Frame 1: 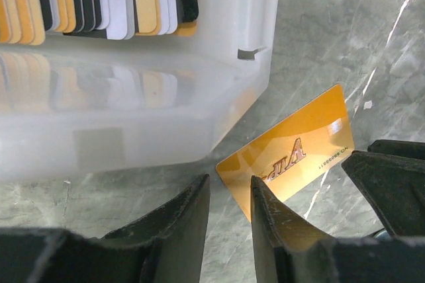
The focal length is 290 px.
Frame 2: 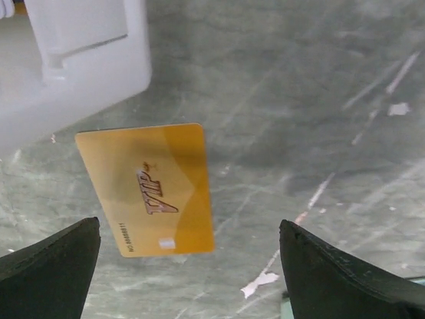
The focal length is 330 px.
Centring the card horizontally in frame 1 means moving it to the left.
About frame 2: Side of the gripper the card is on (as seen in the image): left
